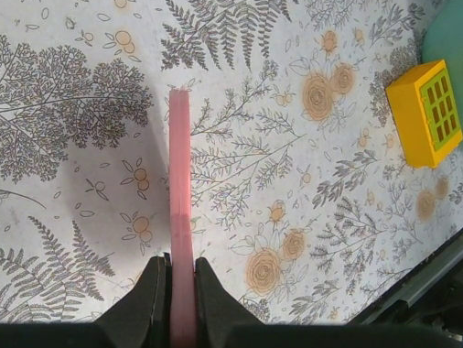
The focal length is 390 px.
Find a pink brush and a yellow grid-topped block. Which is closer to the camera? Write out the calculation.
Pink brush: at (182, 303), depth ~ 10.6 cm
Yellow grid-topped block: at (419, 93), depth ~ 40.0 cm
Compare the depths: 10.6 < 40.0
Answer: pink brush
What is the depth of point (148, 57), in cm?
28.5
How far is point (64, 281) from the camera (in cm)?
26.7
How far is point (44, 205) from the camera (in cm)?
25.7
